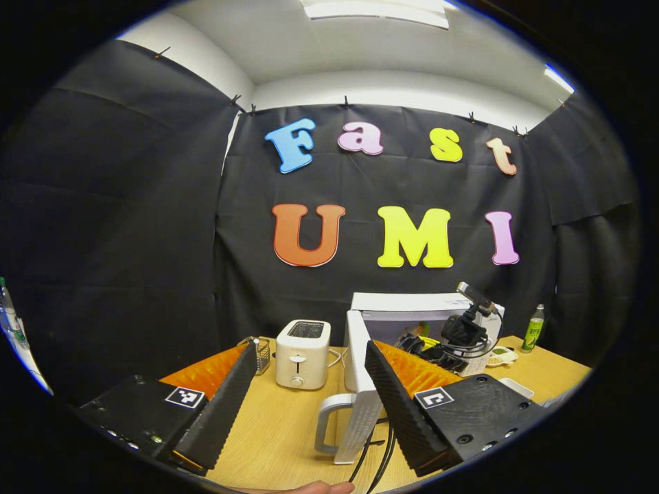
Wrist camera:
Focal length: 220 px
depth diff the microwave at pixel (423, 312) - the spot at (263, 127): -540 mm
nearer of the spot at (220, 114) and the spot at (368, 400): the spot at (368, 400)
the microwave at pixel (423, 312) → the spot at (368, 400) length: 344 mm
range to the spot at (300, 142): 976 mm
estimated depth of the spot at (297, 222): 919 mm
